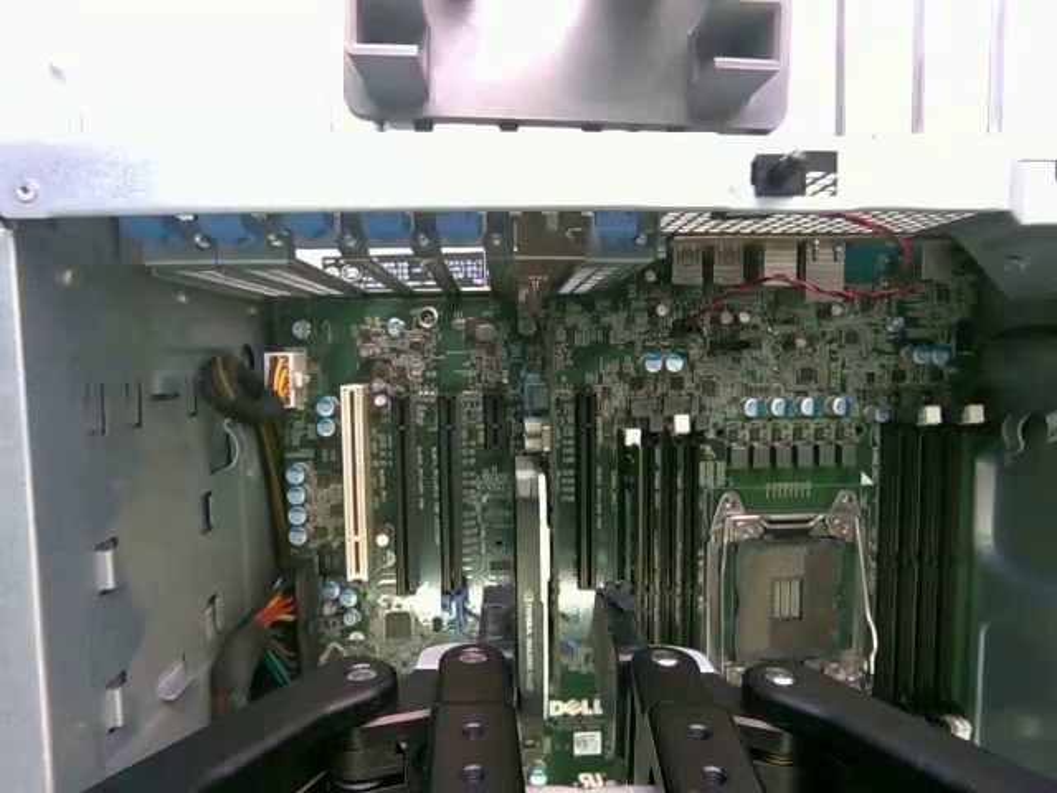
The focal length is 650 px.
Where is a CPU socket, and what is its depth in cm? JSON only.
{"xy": [790, 597], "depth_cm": 30.4}
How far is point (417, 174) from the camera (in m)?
0.14
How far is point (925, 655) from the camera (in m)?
0.31
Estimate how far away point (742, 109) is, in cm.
30.4
